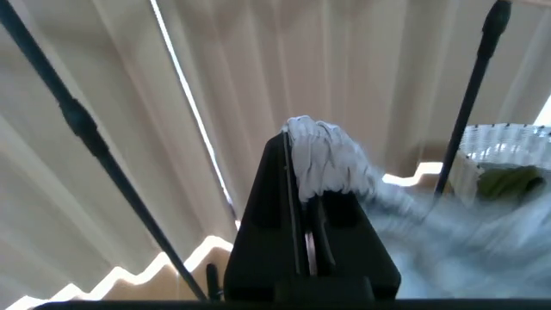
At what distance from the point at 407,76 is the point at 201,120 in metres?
0.638

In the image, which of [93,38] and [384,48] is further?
[384,48]

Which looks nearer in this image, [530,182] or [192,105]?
[530,182]

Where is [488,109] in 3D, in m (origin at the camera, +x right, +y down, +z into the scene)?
(0.836, -0.176, 1.051)

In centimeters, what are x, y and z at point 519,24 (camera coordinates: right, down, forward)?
(77.1, -40.5, 84.9)

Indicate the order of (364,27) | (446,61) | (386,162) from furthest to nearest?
(386,162) → (446,61) → (364,27)

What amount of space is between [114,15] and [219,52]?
222 millimetres

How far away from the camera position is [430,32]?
2.579ft

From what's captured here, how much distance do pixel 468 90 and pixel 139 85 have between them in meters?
0.765

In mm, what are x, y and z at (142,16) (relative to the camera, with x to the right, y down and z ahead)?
(-260, -286, 573)

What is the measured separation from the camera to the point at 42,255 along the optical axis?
897 millimetres

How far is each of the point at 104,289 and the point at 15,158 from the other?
0.600 metres

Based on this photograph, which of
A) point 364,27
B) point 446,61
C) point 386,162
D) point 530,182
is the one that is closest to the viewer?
point 530,182

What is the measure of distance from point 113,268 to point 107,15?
90.3cm

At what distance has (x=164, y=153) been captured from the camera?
80.6 centimetres

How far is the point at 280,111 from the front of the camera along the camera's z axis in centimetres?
81.8

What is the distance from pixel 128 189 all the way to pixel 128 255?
64.1cm

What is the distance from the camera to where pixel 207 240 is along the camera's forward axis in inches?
42.88

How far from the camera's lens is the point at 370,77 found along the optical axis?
83.2cm

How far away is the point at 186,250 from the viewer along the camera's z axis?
3.474ft

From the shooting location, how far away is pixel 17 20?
320 mm

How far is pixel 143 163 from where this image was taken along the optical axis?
79.0cm
